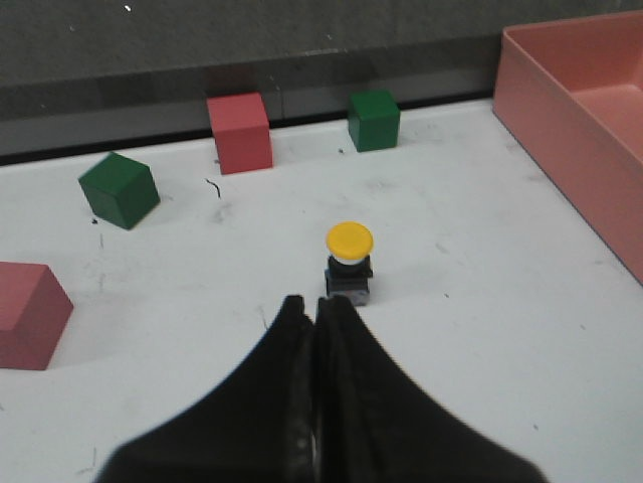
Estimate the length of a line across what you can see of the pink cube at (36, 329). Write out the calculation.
Real size ~ 8.2 cm
Edges: (36, 265), (36, 369)
Apparent size = 369 - 265 = 104 px
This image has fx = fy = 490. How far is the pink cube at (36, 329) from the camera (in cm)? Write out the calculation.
Depth = focal length * real size / apparent size = 490 * 8.2 / 104 = 38.6 cm
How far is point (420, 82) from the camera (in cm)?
61.3
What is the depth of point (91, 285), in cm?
45.2
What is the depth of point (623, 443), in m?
0.359
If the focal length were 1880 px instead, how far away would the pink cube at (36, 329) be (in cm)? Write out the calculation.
Depth = focal length * real size / apparent size = 1880 * 8.2 / 104 = 148.2 cm
